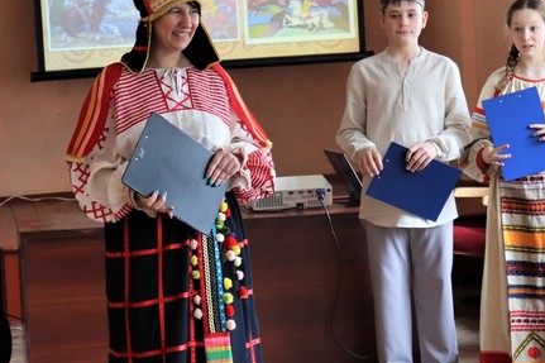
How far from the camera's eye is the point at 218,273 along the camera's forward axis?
3.33m

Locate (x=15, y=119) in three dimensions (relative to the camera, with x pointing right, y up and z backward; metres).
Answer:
(-1.57, 0.38, -7.38)

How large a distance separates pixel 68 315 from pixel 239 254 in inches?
58.9

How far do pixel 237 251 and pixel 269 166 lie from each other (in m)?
0.26

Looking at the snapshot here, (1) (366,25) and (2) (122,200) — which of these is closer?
(2) (122,200)

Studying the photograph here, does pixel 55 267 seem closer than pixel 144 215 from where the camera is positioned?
No

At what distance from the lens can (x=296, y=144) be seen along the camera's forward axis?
7.69 meters

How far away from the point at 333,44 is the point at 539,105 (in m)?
3.20

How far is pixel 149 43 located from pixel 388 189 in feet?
4.26

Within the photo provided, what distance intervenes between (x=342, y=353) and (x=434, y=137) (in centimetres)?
100

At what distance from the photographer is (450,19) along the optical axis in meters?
7.07

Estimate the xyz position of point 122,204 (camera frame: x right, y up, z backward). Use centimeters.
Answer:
(-40, -6, -324)

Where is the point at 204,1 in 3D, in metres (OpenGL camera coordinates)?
(-0.40, 1.05, -7.06)

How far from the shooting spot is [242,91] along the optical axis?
7.55 m

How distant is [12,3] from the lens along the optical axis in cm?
728

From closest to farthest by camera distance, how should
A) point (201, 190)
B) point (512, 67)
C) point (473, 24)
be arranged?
1. point (201, 190)
2. point (512, 67)
3. point (473, 24)

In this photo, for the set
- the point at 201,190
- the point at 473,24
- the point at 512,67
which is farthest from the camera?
the point at 473,24

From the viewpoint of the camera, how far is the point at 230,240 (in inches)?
132

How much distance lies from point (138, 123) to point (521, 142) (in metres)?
1.58

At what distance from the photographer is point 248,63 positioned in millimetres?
7280

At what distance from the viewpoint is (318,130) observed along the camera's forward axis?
7.71 m

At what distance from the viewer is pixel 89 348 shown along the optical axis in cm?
469

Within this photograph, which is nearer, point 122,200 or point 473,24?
point 122,200
